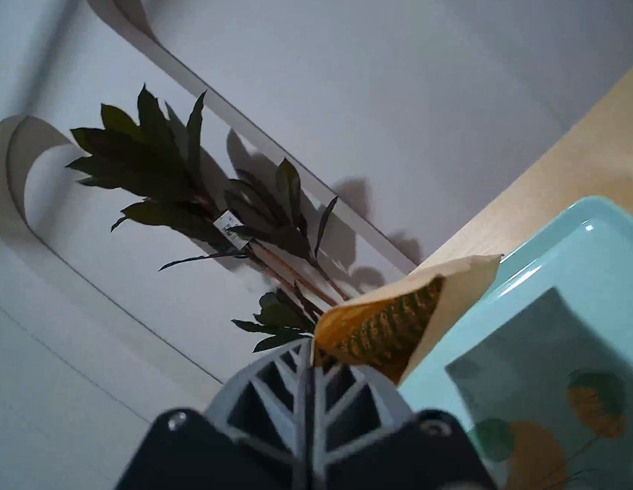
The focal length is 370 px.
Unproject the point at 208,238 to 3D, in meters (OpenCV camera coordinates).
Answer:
(-0.360, -0.022, 1.216)

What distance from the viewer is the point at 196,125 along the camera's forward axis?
44.40 inches

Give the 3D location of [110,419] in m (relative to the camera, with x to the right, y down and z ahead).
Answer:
(-1.154, 0.984, 1.918)

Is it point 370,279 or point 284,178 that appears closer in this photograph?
point 284,178

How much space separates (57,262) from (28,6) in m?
1.269

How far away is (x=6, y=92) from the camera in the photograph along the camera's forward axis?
135.2 centimetres

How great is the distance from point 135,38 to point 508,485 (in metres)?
1.618

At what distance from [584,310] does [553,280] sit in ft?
0.130

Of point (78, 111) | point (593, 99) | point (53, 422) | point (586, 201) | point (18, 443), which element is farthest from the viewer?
point (53, 422)

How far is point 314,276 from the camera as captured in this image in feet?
4.681

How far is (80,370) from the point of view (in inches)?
77.90

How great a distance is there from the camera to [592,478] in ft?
0.439

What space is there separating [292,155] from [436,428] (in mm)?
1490

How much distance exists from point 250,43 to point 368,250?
91.0 centimetres

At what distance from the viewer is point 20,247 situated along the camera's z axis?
1.761 meters

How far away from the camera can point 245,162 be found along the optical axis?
4.366ft

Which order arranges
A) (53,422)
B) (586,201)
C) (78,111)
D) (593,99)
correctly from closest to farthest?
(586,201)
(593,99)
(78,111)
(53,422)

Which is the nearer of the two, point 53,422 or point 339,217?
point 339,217

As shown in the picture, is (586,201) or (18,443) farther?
(18,443)

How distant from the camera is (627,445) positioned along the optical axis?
0.130 metres

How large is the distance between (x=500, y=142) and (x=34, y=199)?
2243 mm

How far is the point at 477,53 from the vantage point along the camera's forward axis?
122.1 centimetres

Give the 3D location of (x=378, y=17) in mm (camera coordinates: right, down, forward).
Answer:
(219, -804, 1233)
